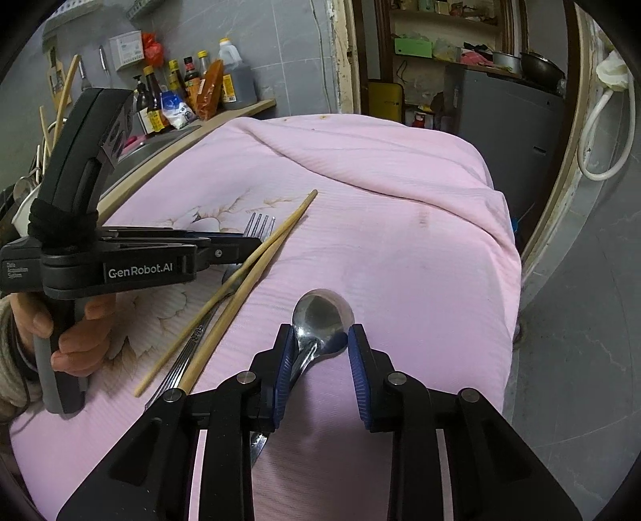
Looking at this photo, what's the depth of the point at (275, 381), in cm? ~7.8 centimetres
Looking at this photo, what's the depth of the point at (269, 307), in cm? ~15.1 centimetres
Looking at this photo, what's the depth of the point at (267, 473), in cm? ~8.5 centimetres
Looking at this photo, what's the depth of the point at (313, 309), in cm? ~13.3 centimetres
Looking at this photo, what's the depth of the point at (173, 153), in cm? ~41.4 centimetres
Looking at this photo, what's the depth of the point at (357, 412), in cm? ~10.2 centimetres
